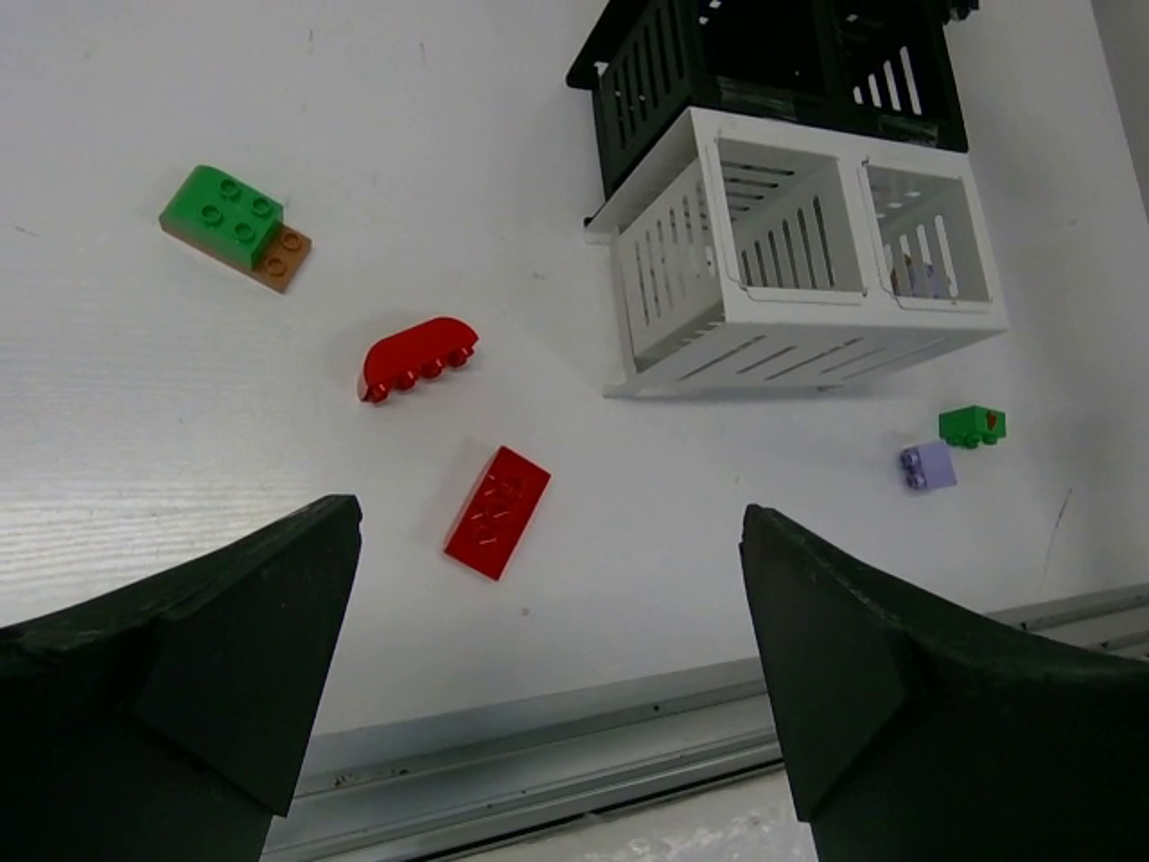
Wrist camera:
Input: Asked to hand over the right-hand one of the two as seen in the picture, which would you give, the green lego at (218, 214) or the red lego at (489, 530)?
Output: the red lego
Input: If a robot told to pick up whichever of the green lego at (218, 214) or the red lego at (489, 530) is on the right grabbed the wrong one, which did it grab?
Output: the green lego
